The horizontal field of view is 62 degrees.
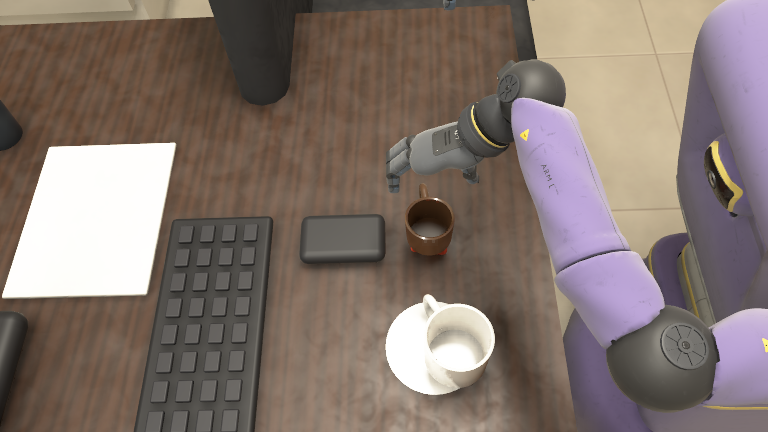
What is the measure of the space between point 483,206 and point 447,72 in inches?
11.30

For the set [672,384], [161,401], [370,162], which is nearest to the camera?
[672,384]

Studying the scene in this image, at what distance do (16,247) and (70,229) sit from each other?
3.46 inches

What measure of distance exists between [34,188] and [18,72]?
0.281 metres

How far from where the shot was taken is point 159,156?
1.078 meters

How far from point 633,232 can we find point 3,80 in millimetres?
1566

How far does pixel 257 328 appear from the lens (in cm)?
90.4

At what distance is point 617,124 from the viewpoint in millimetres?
2003

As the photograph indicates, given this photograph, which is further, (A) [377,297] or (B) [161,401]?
(A) [377,297]

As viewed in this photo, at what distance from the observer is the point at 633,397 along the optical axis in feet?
1.807

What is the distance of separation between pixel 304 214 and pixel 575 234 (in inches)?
20.89

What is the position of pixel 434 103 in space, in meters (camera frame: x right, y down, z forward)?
(0.088, -0.196, 1.121)

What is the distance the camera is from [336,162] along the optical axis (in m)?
1.066

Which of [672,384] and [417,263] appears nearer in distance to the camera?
[672,384]

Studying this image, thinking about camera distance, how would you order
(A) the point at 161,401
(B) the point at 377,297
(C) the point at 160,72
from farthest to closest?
1. (C) the point at 160,72
2. (B) the point at 377,297
3. (A) the point at 161,401

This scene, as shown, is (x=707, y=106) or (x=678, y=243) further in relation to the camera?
(x=678, y=243)

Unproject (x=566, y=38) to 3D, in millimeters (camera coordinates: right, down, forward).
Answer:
(624, -607, 2198)

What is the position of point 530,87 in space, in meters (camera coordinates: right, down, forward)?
(0.146, -0.128, 0.640)

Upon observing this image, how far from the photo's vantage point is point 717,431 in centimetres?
128.5

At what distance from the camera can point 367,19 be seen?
1234mm

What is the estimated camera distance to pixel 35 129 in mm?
1129

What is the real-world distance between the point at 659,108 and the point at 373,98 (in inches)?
49.91

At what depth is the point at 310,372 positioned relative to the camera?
887 millimetres
